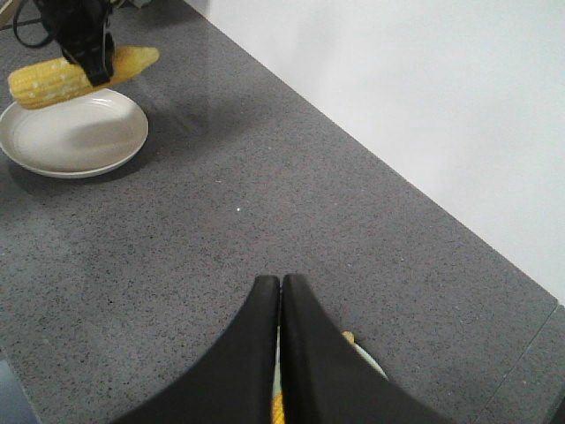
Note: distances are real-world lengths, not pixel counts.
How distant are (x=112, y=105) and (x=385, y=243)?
1.517 ft

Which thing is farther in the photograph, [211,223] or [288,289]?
[211,223]

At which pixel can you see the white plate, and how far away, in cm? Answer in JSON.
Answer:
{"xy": [75, 142], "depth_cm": 62.5}

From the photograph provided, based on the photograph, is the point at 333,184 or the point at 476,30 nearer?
the point at 476,30

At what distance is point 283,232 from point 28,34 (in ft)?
1.916

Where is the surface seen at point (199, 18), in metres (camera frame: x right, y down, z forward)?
(-0.181, -0.378, 0.932)

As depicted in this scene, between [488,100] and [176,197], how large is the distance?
0.437m

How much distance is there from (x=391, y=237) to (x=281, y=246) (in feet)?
0.553

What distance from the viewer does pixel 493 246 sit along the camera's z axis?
0.662 meters

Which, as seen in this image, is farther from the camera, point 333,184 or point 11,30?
point 11,30

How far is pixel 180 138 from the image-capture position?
0.684 meters

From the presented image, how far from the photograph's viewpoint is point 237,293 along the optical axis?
1.723 feet

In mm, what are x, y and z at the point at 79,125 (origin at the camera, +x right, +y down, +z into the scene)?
(-301, -105, 646)

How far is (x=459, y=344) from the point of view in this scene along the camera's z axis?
0.545 metres

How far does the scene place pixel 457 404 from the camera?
1.617 ft

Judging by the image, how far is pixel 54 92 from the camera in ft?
1.652

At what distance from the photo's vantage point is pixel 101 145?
0.630m

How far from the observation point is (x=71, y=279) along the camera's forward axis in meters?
0.493
